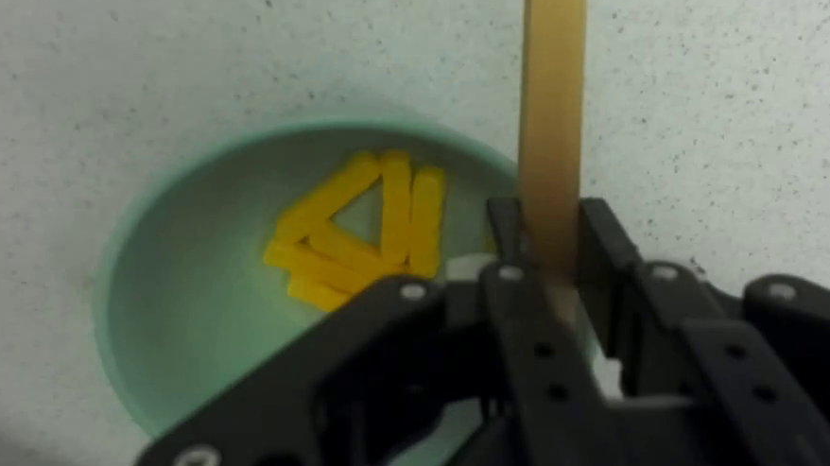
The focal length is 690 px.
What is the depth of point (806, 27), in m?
0.282
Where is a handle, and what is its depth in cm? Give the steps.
Pixel: (555, 41)
Opposite edges: (522, 57), (584, 59)
Size in pixels = √((584 − 522)² + (59 − 57)²) = 62 px
Actual size ≈ 1.4 cm
Distance from the camera = focal length × actual size / size in pixels = 690 × 1.4 / 62 = 15.6 cm
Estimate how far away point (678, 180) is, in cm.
31.4
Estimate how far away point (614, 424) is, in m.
0.090
